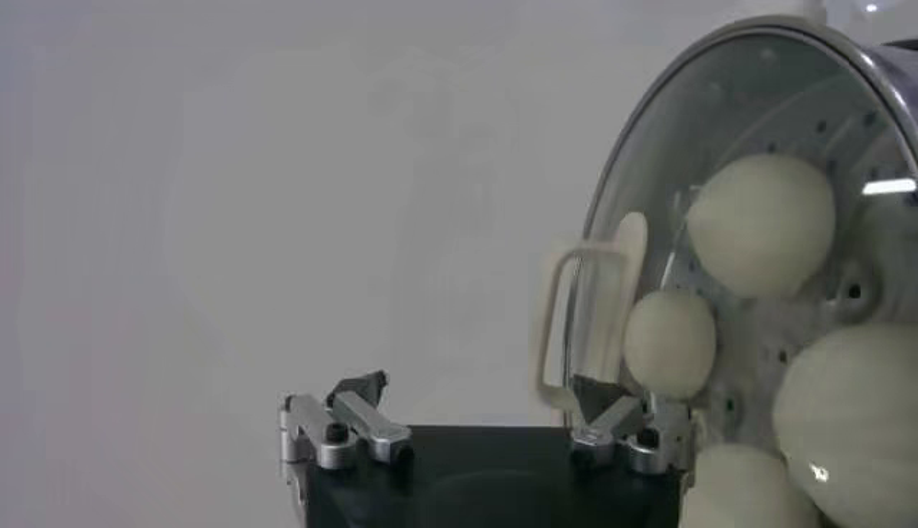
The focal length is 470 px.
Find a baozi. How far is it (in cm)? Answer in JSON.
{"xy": [760, 224], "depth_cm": 22.3}
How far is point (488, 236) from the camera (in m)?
0.515
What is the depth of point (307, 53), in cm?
49.3
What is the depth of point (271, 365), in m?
0.512
